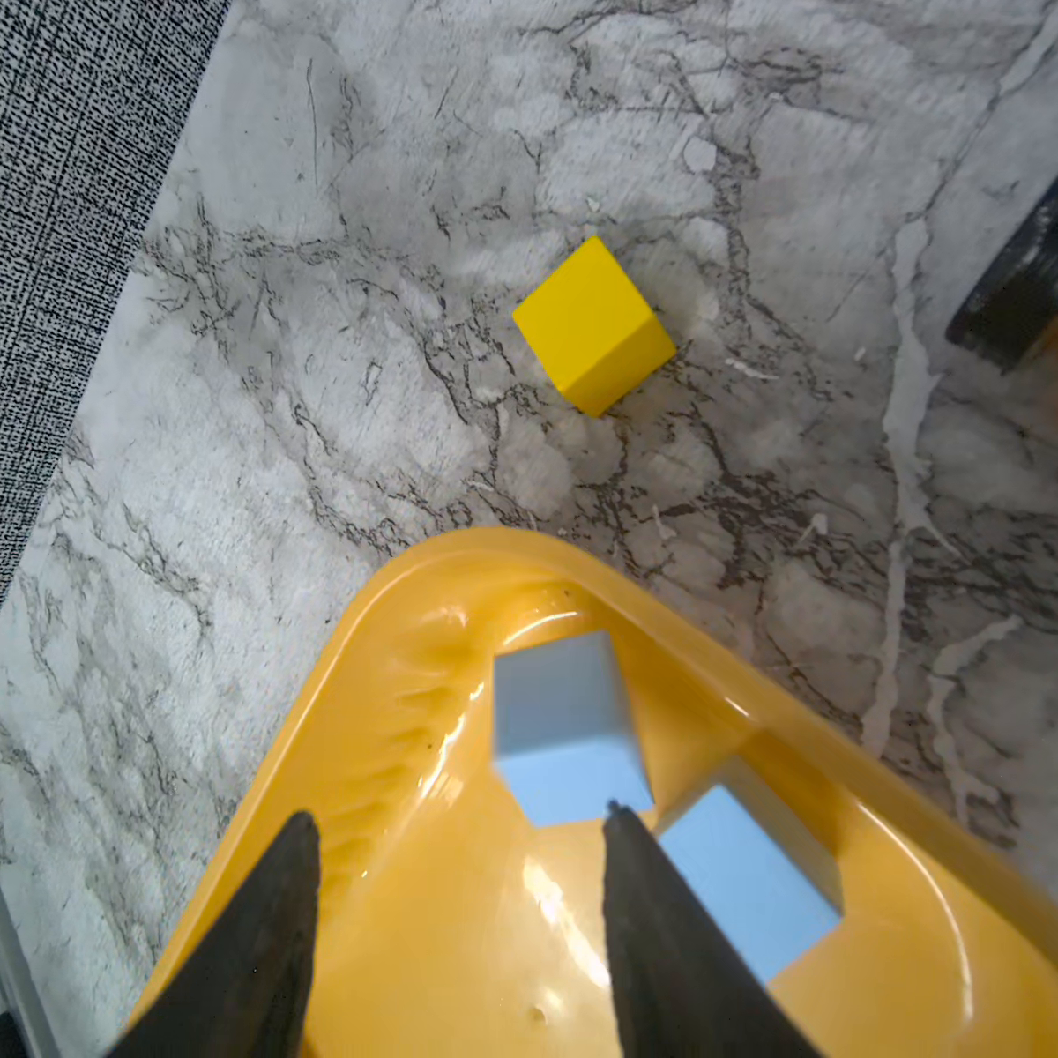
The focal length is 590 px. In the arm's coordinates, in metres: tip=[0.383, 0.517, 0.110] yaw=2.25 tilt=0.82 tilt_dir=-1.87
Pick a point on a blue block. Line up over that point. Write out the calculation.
Blue block: at (568, 758)
Going straight down, the gripper lands at: (575, 786)
Offset right in the picture ~ 0.001 m
Offset up in the picture ~ 0.007 m
Picture right, in the arm's axes = (cos(yaw), sin(yaw)) = (cos(2.25), sin(2.25)) = (-0.628, 0.778)
Picture up, in the arm's axes = (-sin(yaw), cos(yaw)) = (-0.778, -0.628)
Move = offset right * picture right + offset up * picture up = 0.001 * (-0.628, 0.778) + 0.007 * (-0.778, -0.628) = (-0.006, -0.004) m
Goal = tip + move = (0.383, 0.517) + (-0.006, -0.004) = (0.377, 0.513) m
Distance to move = sqrt((-0.006)**2 + (-0.004)**2) = 0.007 m
Lined up to begin with (within 0.02 m)? 0.007 < 0.02, so yes
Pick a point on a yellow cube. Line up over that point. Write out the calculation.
Yellow cube: at (592, 328)
Going straight down, the gripper lands at: (575, 786)
Offset right in the picture ~ 0.004 m
Offset up in the picture ~ 0.109 m
Picture right, in the arm's axes = (cos(yaw), sin(yaw)) = (cos(2.25), sin(2.25)) = (-0.628, 0.778)
Picture up, in the arm's axes = (-sin(yaw), cos(yaw)) = (-0.778, -0.628)
Move = offset right * picture right + offset up * picture up = 0.004 * (-0.628, 0.778) + 0.109 * (-0.778, -0.628) = (-0.087, -0.065) m
Goal = tip + move = (0.383, 0.517) + (-0.087, -0.065) = (0.296, 0.452) m
Distance to move = sqrt((-0.087)**2 + (-0.065)**2) = 0.109 m
Lined up to begin with (within 0.02 m)? 0.109 >= 0.02, so no
